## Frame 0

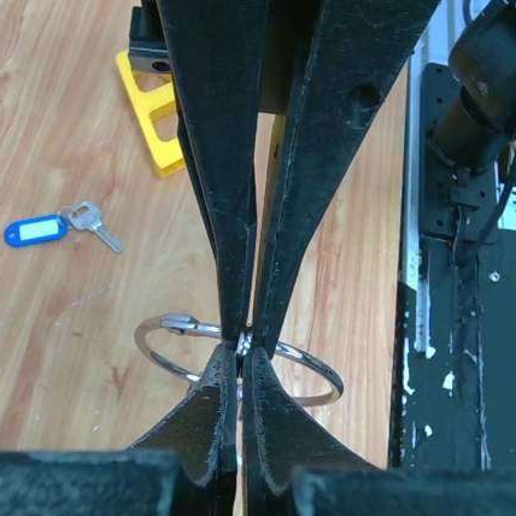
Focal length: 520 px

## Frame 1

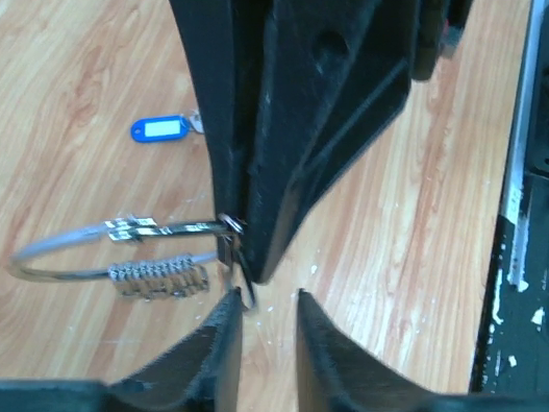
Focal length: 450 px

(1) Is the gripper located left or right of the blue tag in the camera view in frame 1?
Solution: right
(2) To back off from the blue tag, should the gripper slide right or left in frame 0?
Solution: right
